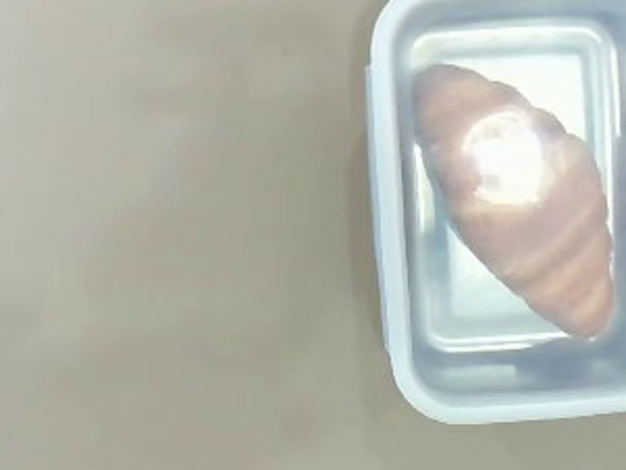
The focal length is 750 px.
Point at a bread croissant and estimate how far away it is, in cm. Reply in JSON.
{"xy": [516, 177], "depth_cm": 31.0}
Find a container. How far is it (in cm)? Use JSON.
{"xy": [589, 42], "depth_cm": 33.5}
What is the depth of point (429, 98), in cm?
32.5
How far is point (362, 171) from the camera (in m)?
0.36
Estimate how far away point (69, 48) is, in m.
0.35
